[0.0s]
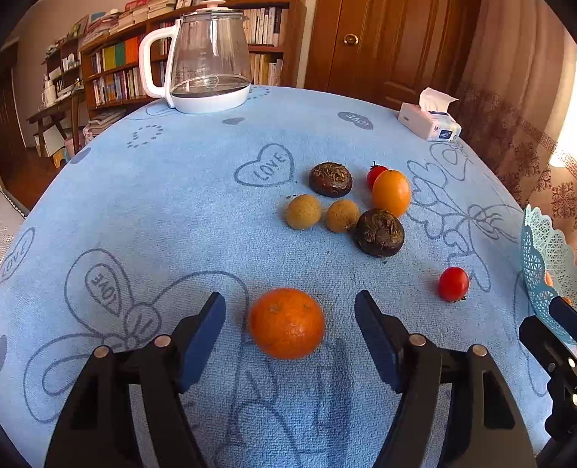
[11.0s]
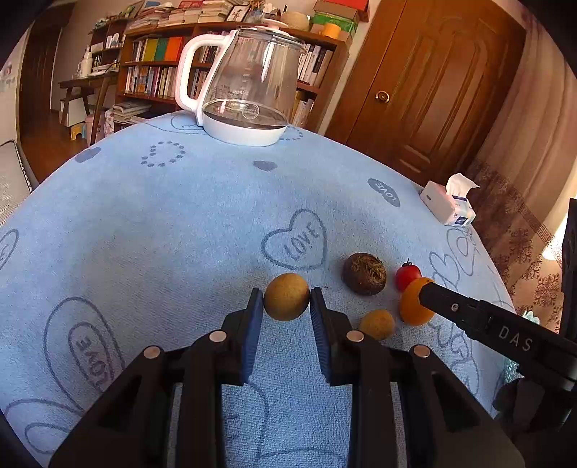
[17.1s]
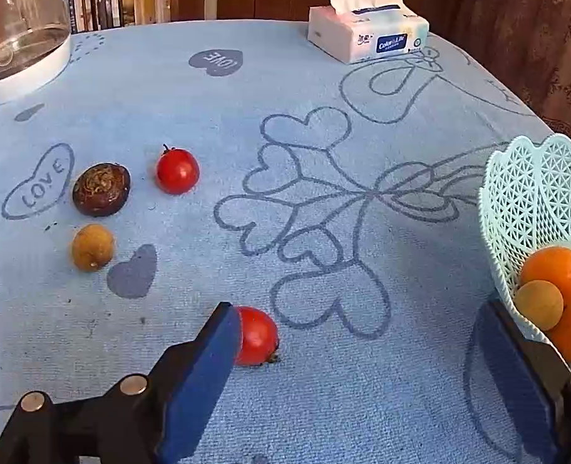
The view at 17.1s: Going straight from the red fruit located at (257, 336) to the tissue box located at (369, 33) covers 359 millimeters.
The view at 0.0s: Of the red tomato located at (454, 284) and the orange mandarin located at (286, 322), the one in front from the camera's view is the orange mandarin.
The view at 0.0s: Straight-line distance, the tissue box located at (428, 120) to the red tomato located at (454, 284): 353 millimeters.
